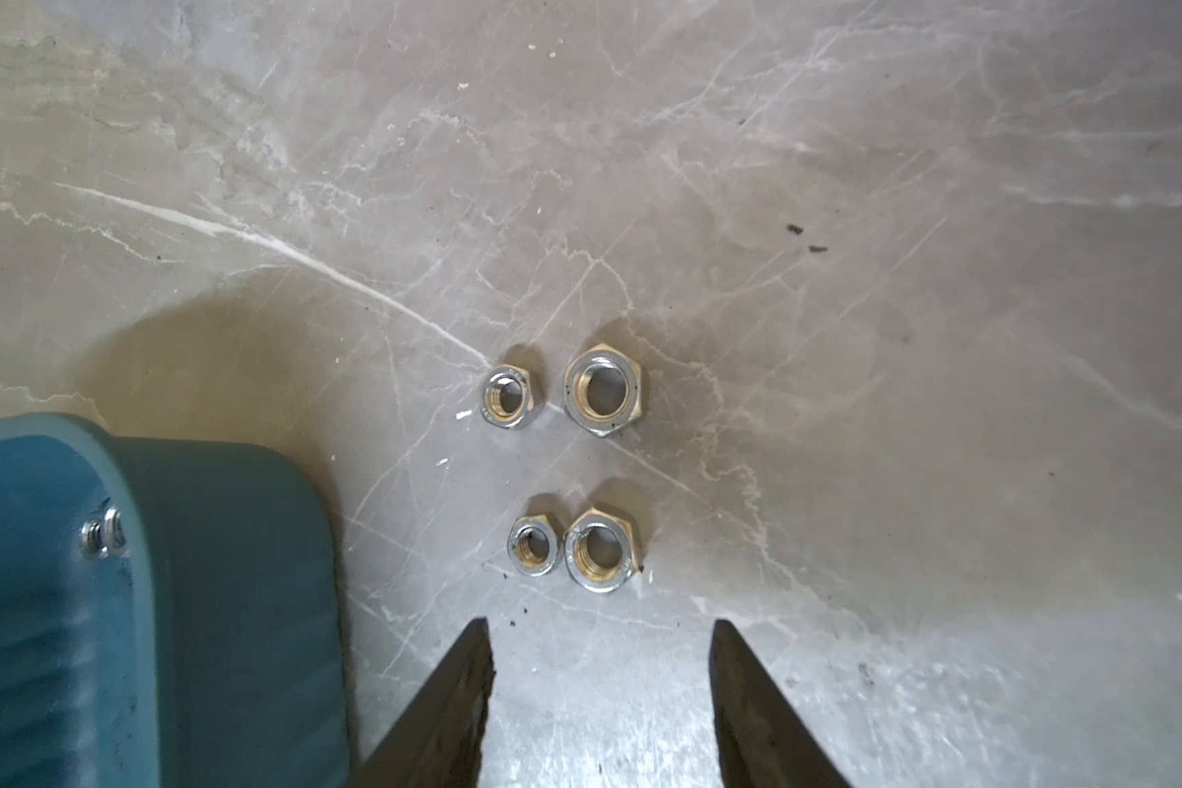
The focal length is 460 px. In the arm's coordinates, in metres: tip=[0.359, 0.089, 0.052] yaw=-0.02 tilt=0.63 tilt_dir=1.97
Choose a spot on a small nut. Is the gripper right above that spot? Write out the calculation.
Small nut: at (507, 393)
Where the gripper would land: (628, 584)
Offset right in the picture ≈ -0.043 m
Offset up in the picture ≈ 0.054 m
Picture right, in the arm's axes = (cos(yaw), sin(yaw)) = (cos(-0.02), sin(-0.02)) = (1.000, -0.020)
Picture up, in the arm's axes = (-sin(yaw), cos(yaw)) = (0.020, 1.000)
Move = offset right × picture right + offset up × picture up = -0.043 × (1.000, -0.020) + 0.054 × (0.020, 1.000) = (-0.042, 0.055) m
Goal = tip + move = (0.359, 0.089) + (-0.042, 0.055) = (0.317, 0.144) m
Length of the move = √((-0.042)² + 0.055²) = 0.069 m
Lined up (within 0.02 m)? 0.069 ≥ 0.02, so no
